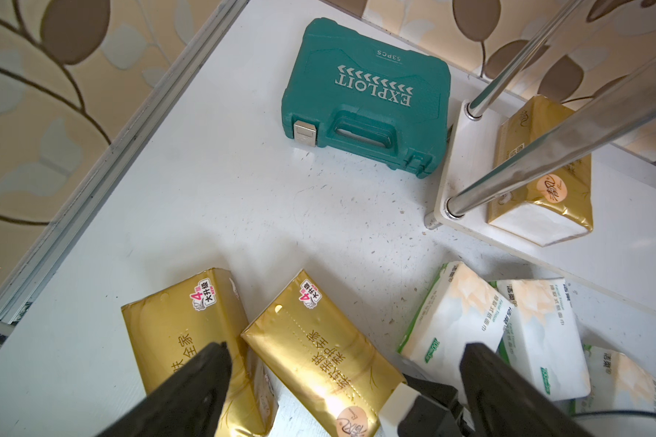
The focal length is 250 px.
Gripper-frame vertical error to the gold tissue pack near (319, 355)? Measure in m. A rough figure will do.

down 0.13 m

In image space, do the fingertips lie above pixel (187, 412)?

yes

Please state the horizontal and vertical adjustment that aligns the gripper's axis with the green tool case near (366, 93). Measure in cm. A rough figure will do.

right 3 cm, up 8 cm

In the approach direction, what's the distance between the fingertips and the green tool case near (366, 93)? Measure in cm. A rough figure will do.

around 34 cm

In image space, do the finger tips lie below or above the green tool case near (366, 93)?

below

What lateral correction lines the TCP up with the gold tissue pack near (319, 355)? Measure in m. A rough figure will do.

left 0.03 m

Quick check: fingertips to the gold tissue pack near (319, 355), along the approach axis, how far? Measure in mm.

around 95 mm

